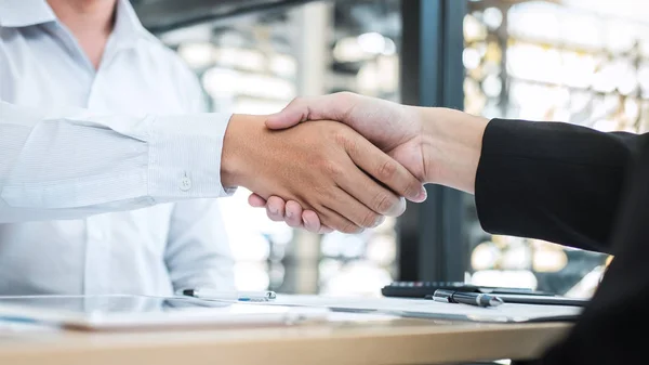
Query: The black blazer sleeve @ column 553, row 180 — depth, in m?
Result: roughly 1.361 m
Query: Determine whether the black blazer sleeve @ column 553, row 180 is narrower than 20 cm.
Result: yes
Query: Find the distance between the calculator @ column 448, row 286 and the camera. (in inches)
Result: roughly 57.2 in
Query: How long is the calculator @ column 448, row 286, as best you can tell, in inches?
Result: roughly 8.0 in
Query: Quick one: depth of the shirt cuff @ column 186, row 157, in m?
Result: roughly 1.470 m
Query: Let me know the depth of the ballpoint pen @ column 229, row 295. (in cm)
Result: roughly 133.9 cm
